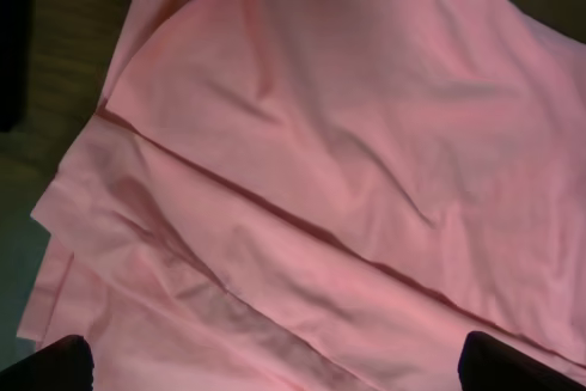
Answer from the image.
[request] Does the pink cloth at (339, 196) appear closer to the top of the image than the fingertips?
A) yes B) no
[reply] A
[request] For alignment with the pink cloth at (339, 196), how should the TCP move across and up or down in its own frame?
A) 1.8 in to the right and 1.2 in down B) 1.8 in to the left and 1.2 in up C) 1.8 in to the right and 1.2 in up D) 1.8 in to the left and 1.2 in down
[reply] A
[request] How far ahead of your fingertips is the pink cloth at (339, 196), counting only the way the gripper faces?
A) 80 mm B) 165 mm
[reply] B
